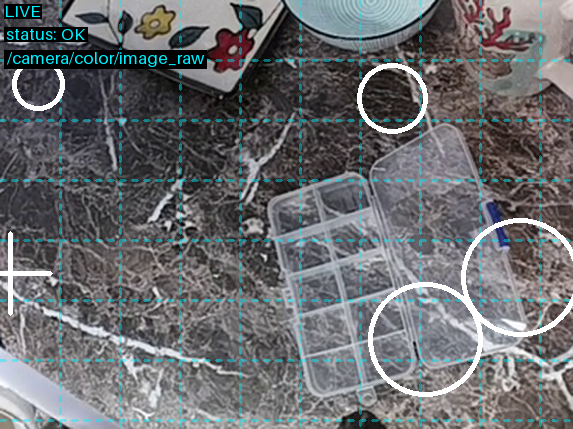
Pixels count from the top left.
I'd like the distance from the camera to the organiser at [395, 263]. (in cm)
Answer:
32.1cm.
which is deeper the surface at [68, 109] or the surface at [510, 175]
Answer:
The surface at [68, 109].
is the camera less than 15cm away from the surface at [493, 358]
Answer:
No.
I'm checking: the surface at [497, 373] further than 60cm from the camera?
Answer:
No.
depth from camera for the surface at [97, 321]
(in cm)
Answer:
36.8cm.
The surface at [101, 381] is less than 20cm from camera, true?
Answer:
No.
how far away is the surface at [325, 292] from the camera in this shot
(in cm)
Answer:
33.0cm.
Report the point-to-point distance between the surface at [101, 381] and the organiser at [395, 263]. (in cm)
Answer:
22.0cm.
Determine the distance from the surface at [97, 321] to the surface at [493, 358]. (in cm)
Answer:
27.0cm.
